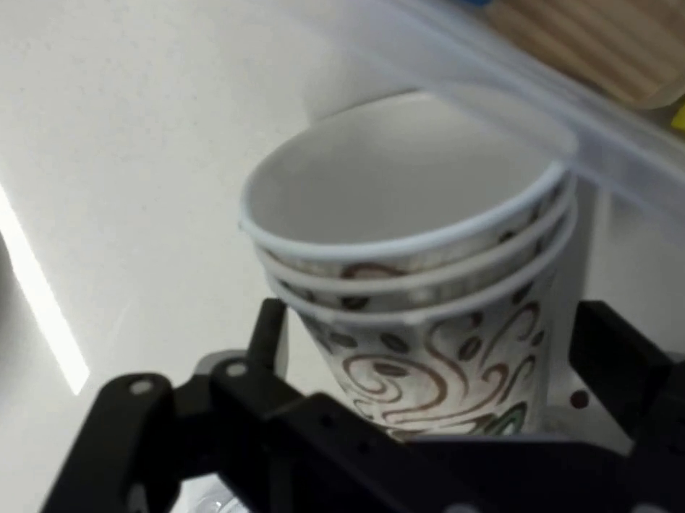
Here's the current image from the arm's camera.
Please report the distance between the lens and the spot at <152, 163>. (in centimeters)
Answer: 18.4
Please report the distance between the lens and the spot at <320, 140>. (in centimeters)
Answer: 17.6
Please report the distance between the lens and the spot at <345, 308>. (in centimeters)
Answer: 13.2
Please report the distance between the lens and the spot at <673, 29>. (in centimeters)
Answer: 15.5
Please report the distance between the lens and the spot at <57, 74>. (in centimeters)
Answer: 16.8
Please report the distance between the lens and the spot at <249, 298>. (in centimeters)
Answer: 21.1
